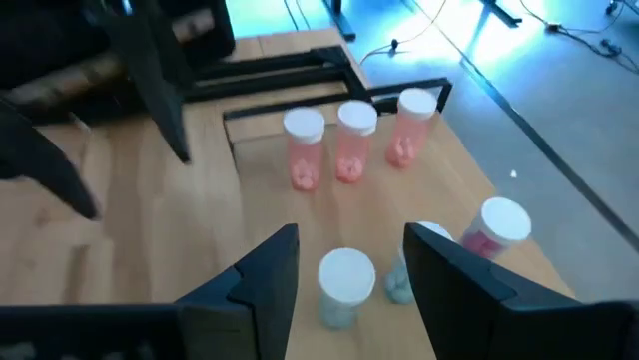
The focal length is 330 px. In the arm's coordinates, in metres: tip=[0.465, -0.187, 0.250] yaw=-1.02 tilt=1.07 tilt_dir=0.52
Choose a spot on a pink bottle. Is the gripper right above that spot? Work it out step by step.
Pink bottle: pixel (355, 114)
Going straight down, the gripper lands at: (344, 289)
Gap right in the image ~ 0.011 m
Gap up in the image ~ 0.117 m
Image right, in the arm's axes = (cos(yaw), sin(yaw)) = (cos(-1.02), sin(-1.02)) = (0.523, -0.852)
Image up, in the arm's axes = (-sin(yaw), cos(yaw)) = (0.852, 0.523)
Move = gap right * image right + gap up * image up = 0.011 * (0.523, -0.852) + 0.117 * (0.852, 0.523) = (0.105, 0.052) m
Goal = tip + move = (0.465, -0.187) + (0.105, 0.052) = (0.570, -0.135) m
Length of the move = sqrt(0.105**2 + 0.052**2) = 0.117 m
Lined up (within 0.02 m)? 0.117 >= 0.02, so no
